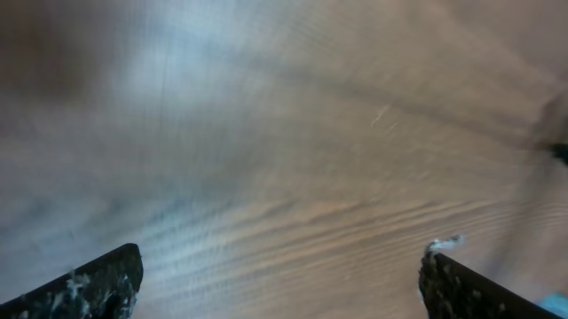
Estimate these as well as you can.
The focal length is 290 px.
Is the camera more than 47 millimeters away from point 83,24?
Yes.
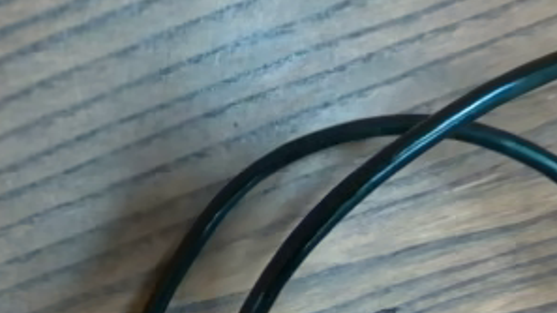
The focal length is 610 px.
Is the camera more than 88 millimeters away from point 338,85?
Yes.
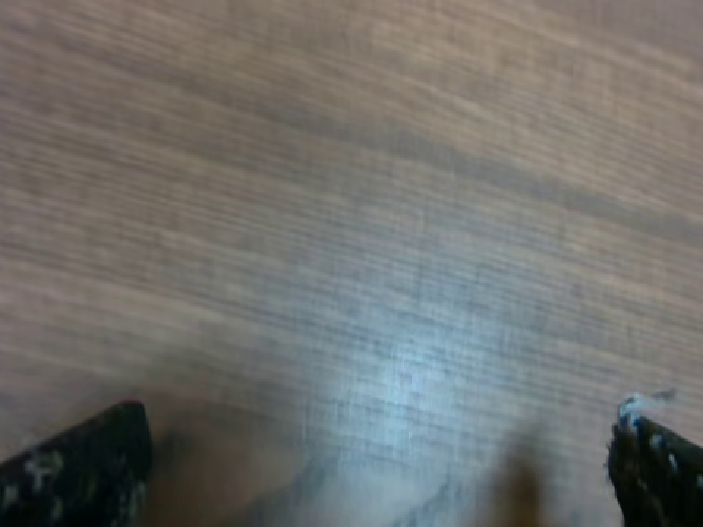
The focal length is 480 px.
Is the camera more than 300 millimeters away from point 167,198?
No.
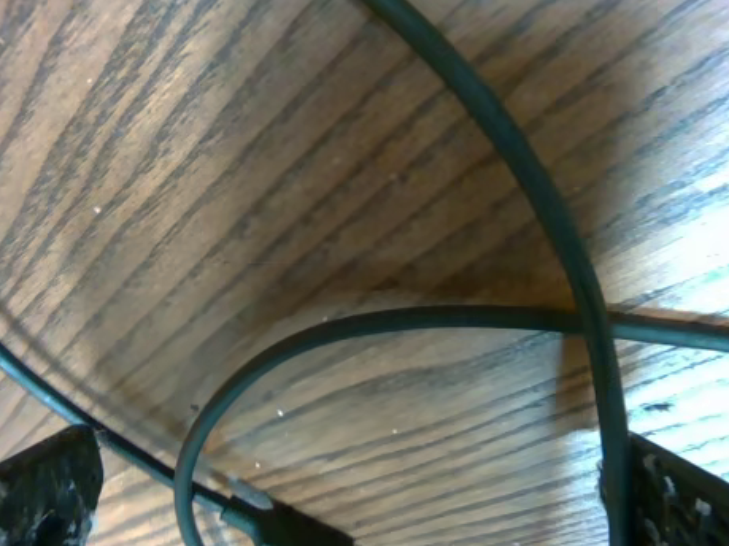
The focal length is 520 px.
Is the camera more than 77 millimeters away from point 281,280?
Yes.
